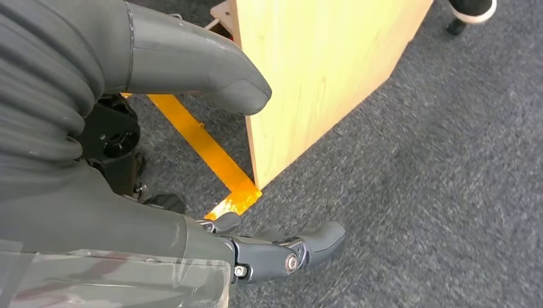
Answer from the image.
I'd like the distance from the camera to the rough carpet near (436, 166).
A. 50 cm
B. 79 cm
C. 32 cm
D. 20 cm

B

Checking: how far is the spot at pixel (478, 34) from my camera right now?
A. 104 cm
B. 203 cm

A

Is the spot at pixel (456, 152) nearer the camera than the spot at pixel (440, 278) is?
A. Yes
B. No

B

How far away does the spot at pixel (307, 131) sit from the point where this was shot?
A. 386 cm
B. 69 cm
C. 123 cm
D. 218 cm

B

